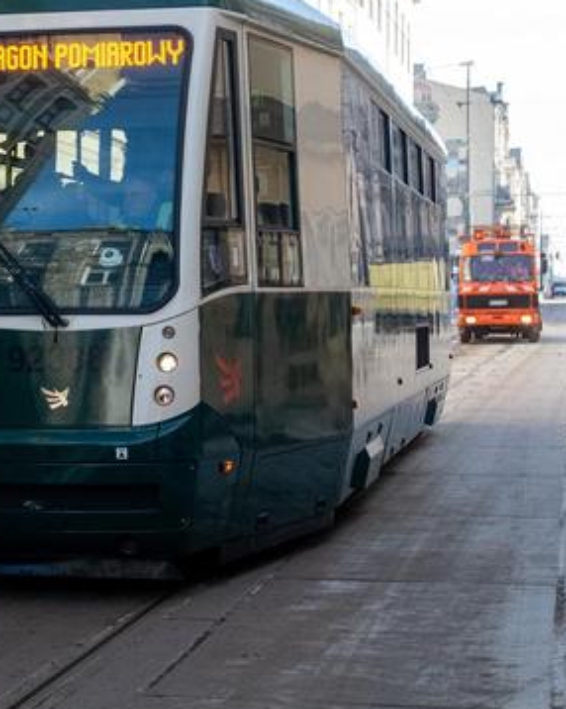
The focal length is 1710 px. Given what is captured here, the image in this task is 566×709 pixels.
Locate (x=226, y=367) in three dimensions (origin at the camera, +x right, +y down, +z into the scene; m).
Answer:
(-0.28, 0.06, 8.68)

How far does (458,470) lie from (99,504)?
6905 millimetres

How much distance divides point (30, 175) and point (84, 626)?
7.43 feet

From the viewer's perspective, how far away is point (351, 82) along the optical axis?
436 inches

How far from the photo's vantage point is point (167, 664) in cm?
735

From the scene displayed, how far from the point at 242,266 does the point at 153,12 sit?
1.38 m

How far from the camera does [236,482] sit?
885 centimetres

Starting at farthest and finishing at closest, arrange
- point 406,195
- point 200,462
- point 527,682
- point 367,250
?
point 406,195, point 367,250, point 200,462, point 527,682

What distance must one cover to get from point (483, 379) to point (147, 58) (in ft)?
73.5

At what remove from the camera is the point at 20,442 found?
850 cm

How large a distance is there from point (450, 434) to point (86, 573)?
970 centimetres

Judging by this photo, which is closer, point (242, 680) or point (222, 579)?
point (242, 680)

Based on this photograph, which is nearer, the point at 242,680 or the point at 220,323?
the point at 242,680

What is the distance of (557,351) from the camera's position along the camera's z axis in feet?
142

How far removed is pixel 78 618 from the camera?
27.4 ft

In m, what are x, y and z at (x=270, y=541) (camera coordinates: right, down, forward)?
(-0.07, 1.04, 9.71)

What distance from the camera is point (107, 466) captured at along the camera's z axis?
838cm

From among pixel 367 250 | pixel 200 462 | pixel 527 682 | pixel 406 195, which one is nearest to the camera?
pixel 527 682

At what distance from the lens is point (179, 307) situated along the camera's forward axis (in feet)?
27.5

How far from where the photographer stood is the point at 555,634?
312 inches

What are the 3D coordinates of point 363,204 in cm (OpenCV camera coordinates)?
(54, -101, 1158)

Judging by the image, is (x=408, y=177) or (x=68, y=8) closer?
(x=68, y=8)

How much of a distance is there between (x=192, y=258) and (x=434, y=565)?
2.57 metres
